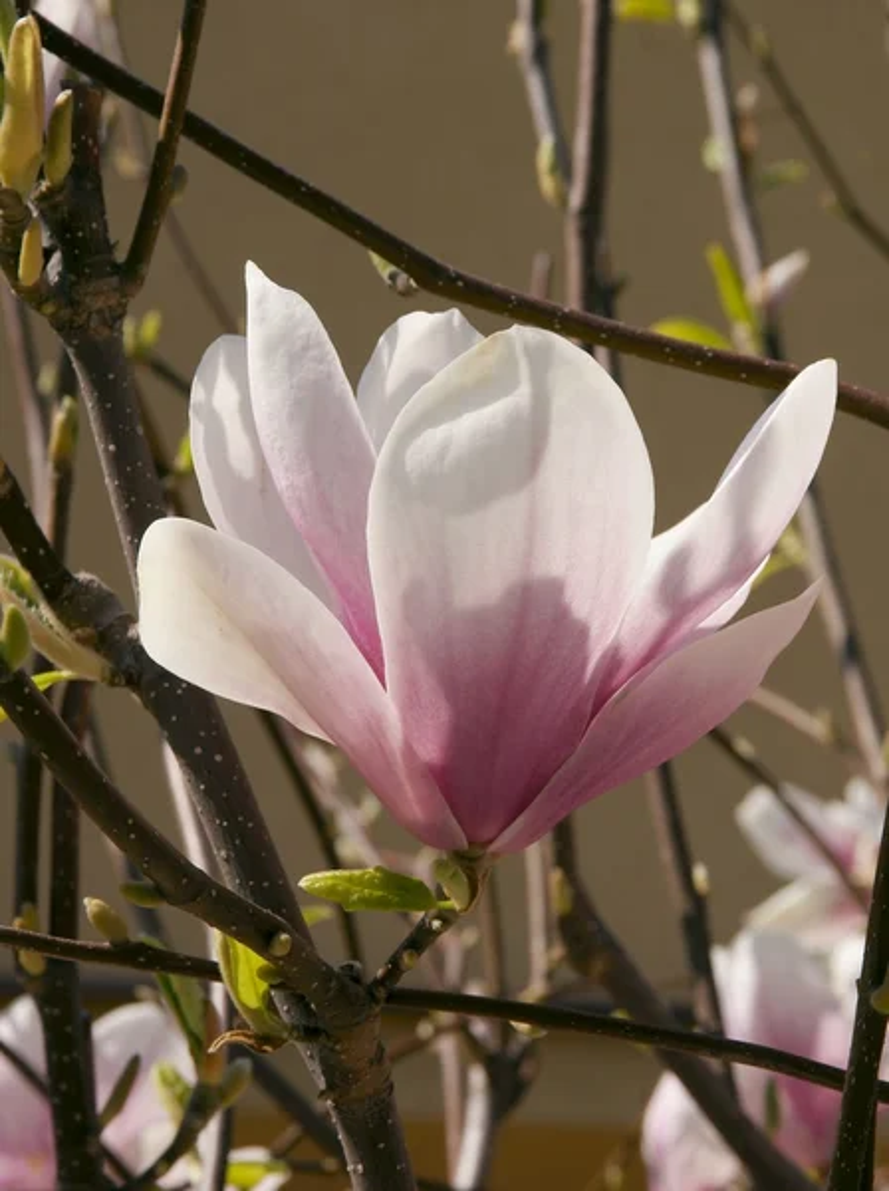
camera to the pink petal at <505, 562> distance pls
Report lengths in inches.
15.1 inches.
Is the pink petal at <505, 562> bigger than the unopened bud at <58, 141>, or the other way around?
The pink petal.
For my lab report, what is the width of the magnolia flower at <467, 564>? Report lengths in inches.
3.8 inches.
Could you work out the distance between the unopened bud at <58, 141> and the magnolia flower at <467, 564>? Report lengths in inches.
4.4 inches.
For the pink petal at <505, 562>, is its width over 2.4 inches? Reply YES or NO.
NO.
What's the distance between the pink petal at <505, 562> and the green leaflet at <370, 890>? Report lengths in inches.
2.6 inches.
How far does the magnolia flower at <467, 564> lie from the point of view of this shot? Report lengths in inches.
15.1 inches.
